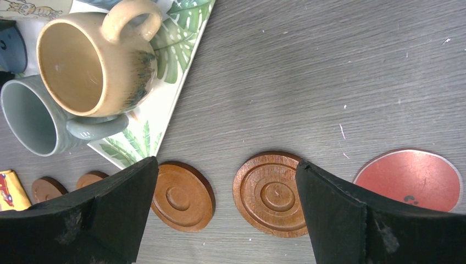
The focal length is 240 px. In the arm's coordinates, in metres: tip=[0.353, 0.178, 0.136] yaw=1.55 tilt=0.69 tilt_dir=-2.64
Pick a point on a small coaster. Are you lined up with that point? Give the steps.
Small coaster: pixel (410, 175)
Spot straight below the gripper: (270, 121)
Offset right in the picture ≈ 0.137 m
Offset up in the picture ≈ -0.042 m
Picture right, in the arm's axes = (cos(yaw), sin(yaw)) = (cos(1.55), sin(1.55)) = (0.021, 1.000)
Picture up, in the arm's axes = (-sin(yaw), cos(yaw)) = (-1.000, 0.021)
Move = offset right * picture right + offset up * picture up = 0.137 * (0.021, 1.000) + (-0.042) * (-1.000, 0.021) = (0.045, 0.136) m
New position = tip + move = (0.353, 0.178) + (0.045, 0.136) = (0.398, 0.314) m
Distance to move = sqrt(0.045^2 + 0.136^2) = 0.143 m
Lined up (within 0.02 m)? 0.143 >= 0.02, so no
